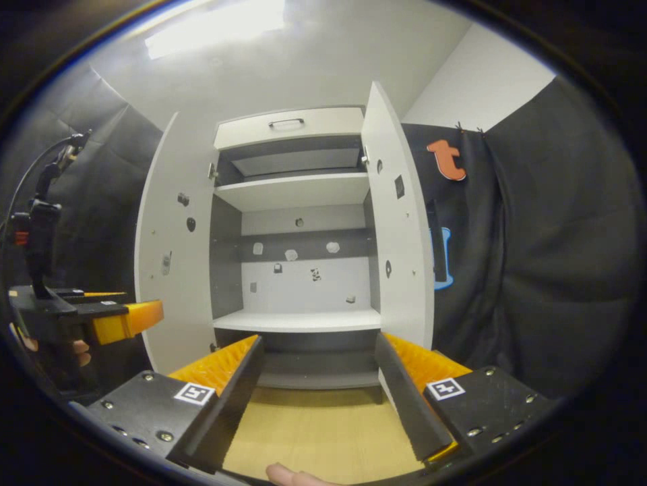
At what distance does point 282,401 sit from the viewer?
498 millimetres

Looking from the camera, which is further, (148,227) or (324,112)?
(324,112)

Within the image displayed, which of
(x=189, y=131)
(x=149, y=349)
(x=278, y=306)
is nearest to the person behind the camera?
(x=149, y=349)

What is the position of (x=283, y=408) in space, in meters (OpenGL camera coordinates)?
(-0.115, -0.557, -0.457)

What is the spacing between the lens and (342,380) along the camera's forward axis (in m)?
0.53

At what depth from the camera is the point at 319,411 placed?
17.65 inches

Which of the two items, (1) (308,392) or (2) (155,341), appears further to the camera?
(1) (308,392)

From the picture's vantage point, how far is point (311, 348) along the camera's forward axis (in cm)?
78.9

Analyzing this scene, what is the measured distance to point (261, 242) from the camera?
0.85m

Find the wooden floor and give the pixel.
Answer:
(315, 432)

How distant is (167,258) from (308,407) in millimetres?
601

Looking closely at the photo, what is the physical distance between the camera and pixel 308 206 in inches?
33.95

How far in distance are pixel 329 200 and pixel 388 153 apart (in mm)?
440

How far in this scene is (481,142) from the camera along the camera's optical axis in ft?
3.11

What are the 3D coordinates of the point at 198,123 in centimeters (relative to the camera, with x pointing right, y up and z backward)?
(-35.0, 39.0, -45.2)

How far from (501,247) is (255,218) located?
120.4cm

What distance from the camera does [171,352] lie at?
12.05 inches

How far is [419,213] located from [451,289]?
31.34 inches
